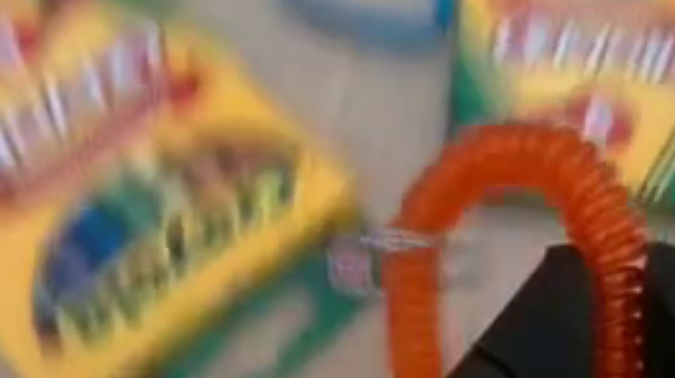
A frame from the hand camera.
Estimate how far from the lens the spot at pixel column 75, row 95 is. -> ~195mm
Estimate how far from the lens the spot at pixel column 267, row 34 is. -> ~211mm
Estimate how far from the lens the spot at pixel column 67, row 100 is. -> ~195mm
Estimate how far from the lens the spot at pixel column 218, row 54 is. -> ~198mm
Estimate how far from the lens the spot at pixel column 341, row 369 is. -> ~175mm
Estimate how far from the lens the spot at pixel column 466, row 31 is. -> ~198mm
